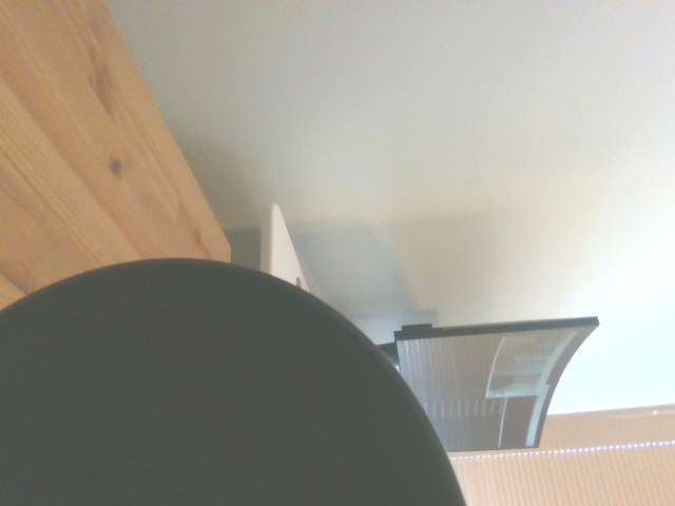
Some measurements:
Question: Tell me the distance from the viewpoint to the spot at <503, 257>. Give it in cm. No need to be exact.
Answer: In camera coordinates, the spot at <503, 257> has a depth of 149 cm.

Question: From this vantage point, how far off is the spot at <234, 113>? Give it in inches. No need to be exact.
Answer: In camera coordinates, the spot at <234, 113> has a depth of 41 in.

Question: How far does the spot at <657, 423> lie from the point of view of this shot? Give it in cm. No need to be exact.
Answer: The camera sees the spot at <657, 423> at a depth of 251 cm.

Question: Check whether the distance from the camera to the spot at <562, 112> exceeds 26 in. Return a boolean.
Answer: true

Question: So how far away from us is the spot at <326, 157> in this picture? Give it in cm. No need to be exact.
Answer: Relative to the camera, the spot at <326, 157> sits at a depth of 116 cm.

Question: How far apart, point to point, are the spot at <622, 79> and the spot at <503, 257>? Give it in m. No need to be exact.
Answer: The Euclidean distance from the spot at <622, 79> to the spot at <503, 257> measures 0.55 m.

